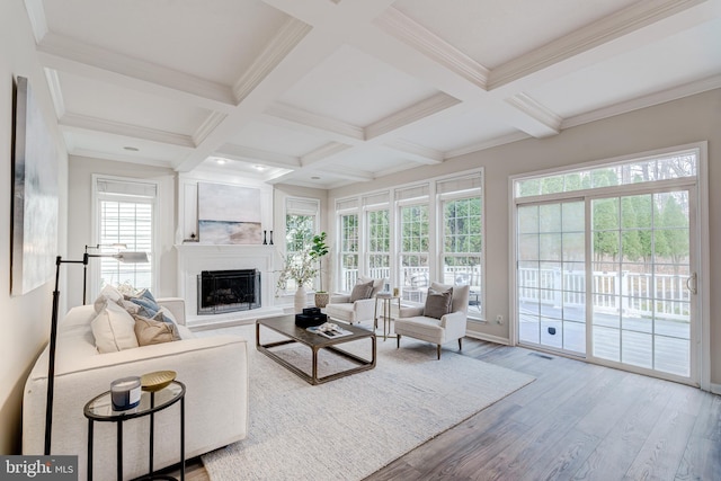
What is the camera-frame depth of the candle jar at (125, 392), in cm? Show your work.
Edge pixels: (125, 377), (125, 410)
Physical size across the view ≈ 15.4 cm
Apparent size = 410 - 377 = 33 px
Focal length ≈ 340 px
Depth = focal length * physical size / apparent size = 340 * 15.4 / 33 = 158.7 cm
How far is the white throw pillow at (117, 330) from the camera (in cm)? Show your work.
Edge pixels: (111, 300), (111, 353)
Physical size across the view ≈ 32.8 cm
Apparent size = 353 - 300 = 53 px
Depth = focal length * physical size / apparent size = 340 * 32.8 / 53 = 210.4 cm
